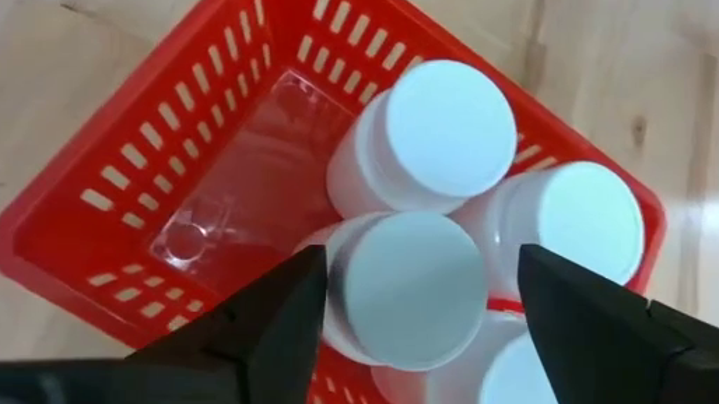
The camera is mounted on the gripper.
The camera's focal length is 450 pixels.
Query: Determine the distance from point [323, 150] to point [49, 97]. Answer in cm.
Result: 9.2 cm.
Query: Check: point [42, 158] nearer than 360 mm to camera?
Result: Yes.
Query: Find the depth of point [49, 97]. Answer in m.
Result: 0.156 m.
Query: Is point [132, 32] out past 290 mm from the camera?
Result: No.
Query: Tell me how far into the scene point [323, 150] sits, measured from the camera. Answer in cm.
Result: 17.2 cm.
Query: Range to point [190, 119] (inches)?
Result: 5.1 in.
